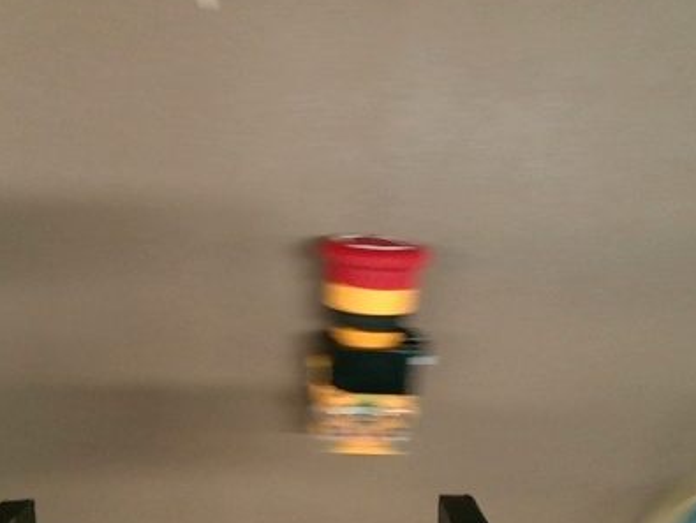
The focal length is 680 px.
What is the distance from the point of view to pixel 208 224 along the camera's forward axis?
25.7 centimetres

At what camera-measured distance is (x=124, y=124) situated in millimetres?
248

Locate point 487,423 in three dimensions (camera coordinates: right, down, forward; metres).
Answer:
(0.057, 0.067, 0.287)

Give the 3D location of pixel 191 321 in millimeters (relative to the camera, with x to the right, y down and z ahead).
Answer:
(-61, 23, 261)

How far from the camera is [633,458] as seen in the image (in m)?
0.301

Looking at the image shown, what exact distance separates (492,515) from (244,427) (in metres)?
0.112

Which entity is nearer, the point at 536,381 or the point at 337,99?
the point at 337,99

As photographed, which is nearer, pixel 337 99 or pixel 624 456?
pixel 337 99

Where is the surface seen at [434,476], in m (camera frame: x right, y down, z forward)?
(0.035, 0.089, 0.286)

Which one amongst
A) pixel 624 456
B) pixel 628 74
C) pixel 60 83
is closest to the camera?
pixel 60 83

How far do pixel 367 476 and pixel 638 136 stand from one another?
0.175 meters

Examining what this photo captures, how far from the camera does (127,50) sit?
0.803 ft

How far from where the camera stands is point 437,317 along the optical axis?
27.8 cm

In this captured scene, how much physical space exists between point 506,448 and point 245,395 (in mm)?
111

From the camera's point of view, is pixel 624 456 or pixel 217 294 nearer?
pixel 217 294

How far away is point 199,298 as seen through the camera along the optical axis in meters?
0.260

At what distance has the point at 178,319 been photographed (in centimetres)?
26.0

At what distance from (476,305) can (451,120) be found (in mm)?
74

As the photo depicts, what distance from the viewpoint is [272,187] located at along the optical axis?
260mm

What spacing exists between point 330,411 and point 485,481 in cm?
8.6

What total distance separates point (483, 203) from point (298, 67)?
9.0 centimetres

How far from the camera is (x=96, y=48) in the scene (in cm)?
24.3

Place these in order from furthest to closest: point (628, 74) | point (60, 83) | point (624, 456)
1. point (624, 456)
2. point (628, 74)
3. point (60, 83)
